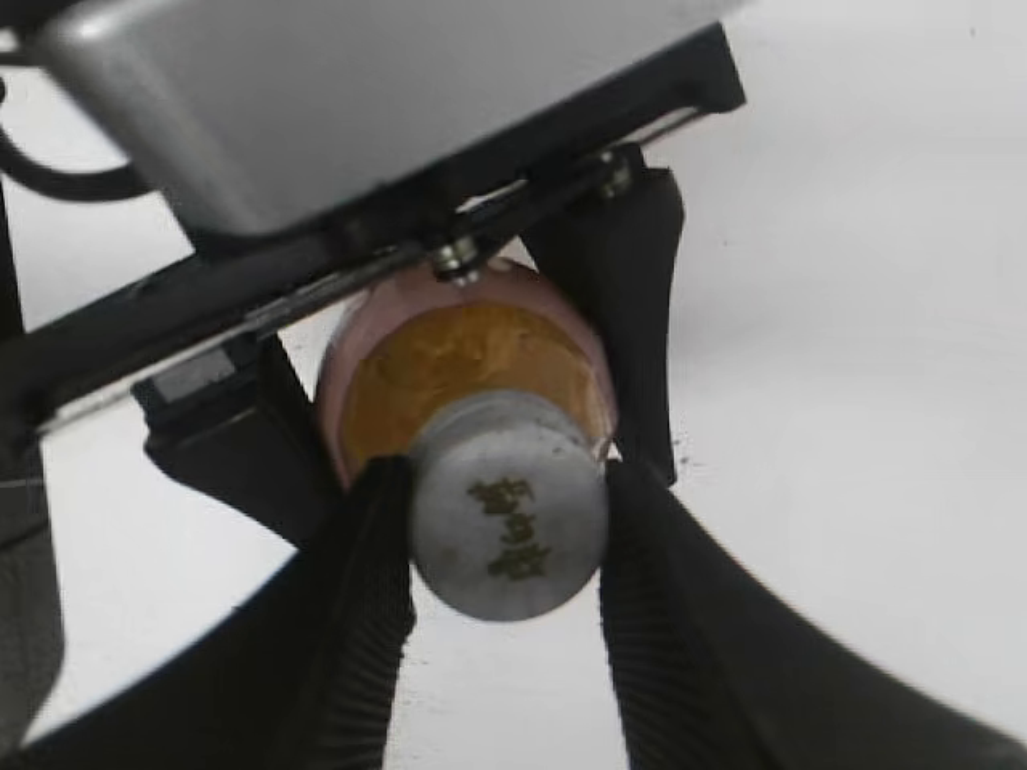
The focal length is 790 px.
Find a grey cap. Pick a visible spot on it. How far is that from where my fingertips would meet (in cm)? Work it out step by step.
Where the fingertips would meet: at (509, 520), depth ≈ 12.1 cm
Grey cap: at (507, 528), depth ≈ 10.1 cm
Ahead = object depth − fingertip depth = 10.1 − 12.1 = -2.0 cm
Right of the fingertips ≈ 0.0 cm
Down from the fingertips ≈ -0.3 cm
Total distance = √(ahead² + right² + down²) = √((-2.0)² + 0.0² + (-0.3)²) = 2.0 cm
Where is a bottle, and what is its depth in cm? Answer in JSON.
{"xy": [478, 380], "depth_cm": 12.8}
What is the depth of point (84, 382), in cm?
12.9
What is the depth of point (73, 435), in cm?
30.2
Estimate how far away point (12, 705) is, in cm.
31.5
